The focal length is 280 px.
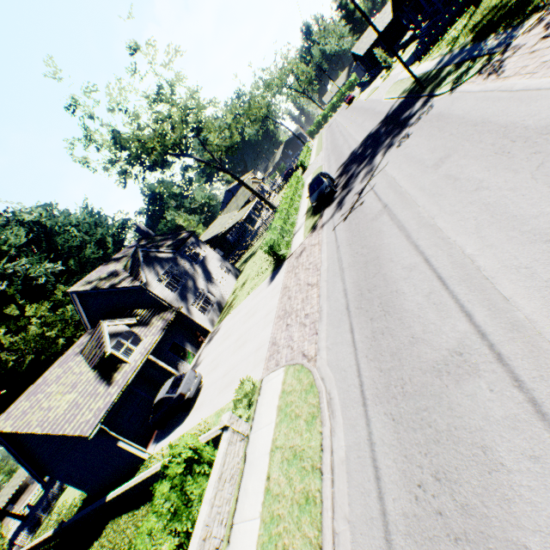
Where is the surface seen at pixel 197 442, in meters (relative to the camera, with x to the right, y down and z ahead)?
(-2.35, 5.05, 8.30)

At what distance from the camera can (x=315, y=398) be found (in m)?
7.25

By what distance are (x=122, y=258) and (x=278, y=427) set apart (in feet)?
84.0

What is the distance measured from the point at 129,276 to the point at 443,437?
2426 centimetres

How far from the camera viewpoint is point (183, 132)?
26922mm

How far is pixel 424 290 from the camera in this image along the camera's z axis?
674 cm

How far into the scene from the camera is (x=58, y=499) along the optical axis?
32312 mm

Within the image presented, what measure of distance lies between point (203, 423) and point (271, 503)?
7.25m

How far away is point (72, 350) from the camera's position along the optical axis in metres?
20.4

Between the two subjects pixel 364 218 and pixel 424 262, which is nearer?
pixel 424 262

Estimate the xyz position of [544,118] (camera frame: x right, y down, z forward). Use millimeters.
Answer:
(7064, -4112, 7211)

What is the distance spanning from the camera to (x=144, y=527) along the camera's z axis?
674 cm

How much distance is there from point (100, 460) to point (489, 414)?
20.7 m

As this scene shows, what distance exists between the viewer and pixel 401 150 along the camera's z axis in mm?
14430

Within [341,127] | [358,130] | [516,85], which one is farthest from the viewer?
[341,127]

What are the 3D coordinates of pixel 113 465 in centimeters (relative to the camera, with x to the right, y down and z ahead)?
(-981, 1158, 1673)

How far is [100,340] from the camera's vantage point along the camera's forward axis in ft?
57.4

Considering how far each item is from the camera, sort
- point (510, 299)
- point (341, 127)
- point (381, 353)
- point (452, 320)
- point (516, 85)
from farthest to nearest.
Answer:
point (341, 127)
point (516, 85)
point (381, 353)
point (452, 320)
point (510, 299)

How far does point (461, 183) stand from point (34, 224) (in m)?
61.8

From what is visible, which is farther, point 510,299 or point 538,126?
point 538,126

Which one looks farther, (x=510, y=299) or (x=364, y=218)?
(x=364, y=218)

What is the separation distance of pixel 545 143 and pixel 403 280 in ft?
14.9

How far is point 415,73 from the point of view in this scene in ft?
79.0
